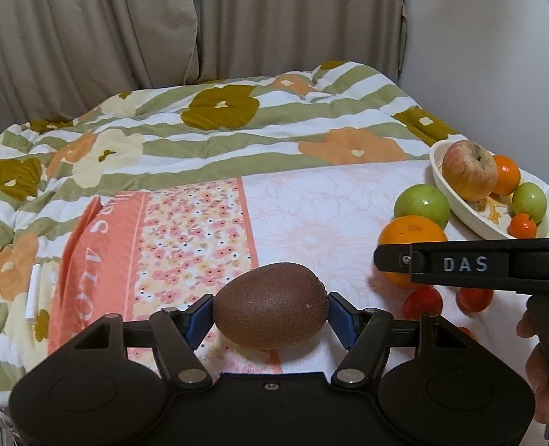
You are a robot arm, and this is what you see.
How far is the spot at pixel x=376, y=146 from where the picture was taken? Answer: 65.8 cm
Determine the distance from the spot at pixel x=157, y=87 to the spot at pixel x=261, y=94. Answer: 54.9 cm
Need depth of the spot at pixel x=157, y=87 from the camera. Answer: 99.7 cm
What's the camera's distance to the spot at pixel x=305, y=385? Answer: 5.8 cm
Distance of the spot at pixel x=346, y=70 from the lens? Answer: 94.8 cm
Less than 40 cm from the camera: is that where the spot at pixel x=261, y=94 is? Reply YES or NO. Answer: NO
